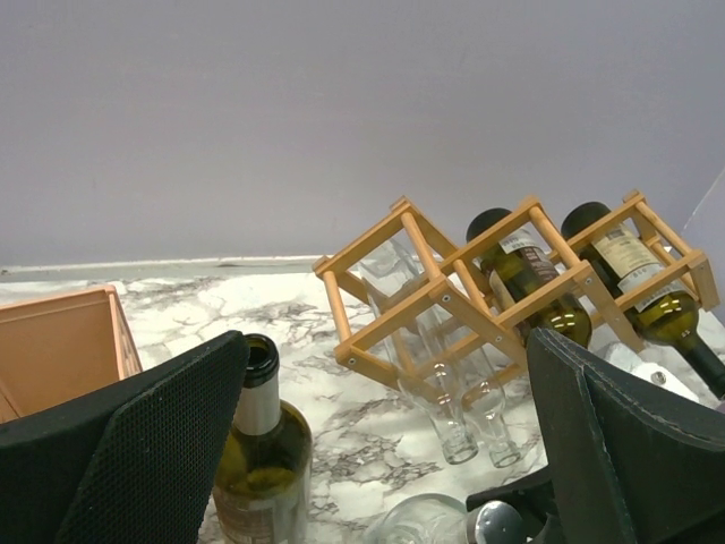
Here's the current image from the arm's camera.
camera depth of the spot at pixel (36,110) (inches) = 22.5
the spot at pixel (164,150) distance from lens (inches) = 24.6
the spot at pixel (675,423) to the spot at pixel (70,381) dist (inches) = 15.5
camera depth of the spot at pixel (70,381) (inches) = 14.4
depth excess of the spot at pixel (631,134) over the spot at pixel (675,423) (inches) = 25.3
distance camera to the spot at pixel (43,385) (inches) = 14.2
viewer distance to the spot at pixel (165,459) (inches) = 4.0
